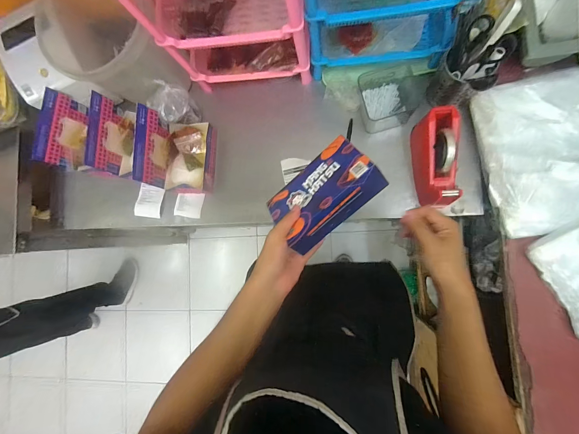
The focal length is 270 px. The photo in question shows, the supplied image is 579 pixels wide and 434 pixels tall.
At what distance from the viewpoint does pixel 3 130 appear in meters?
0.671

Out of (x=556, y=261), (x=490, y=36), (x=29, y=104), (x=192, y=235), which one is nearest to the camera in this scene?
(x=490, y=36)

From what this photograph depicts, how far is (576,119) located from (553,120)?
3.9 centimetres

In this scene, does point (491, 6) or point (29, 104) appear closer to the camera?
point (491, 6)

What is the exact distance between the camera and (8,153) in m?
0.745

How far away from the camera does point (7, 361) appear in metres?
1.488

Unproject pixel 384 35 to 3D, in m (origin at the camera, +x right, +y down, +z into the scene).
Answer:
(0.227, -0.432, 0.632)

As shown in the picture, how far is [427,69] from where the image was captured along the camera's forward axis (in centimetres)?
63.2

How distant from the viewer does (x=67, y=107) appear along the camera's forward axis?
25.46 inches

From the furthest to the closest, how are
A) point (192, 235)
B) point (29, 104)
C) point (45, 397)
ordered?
point (45, 397), point (192, 235), point (29, 104)

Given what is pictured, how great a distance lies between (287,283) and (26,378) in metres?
2.175

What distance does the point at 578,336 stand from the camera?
522 mm

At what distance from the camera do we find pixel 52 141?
62.8 centimetres

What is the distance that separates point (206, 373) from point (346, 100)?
2.041 ft

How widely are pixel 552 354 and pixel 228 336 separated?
682 millimetres

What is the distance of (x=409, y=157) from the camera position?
2.134 feet

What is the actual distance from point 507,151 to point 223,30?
2.114 feet

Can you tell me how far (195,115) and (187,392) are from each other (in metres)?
0.611

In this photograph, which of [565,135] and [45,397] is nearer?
[565,135]

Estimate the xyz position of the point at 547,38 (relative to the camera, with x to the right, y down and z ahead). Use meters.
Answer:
(0.545, -0.377, 0.562)

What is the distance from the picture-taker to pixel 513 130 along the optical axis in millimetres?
554

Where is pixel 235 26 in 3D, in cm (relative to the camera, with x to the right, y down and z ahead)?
(-11.4, -40.2, 56.2)

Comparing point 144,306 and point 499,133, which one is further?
point 144,306
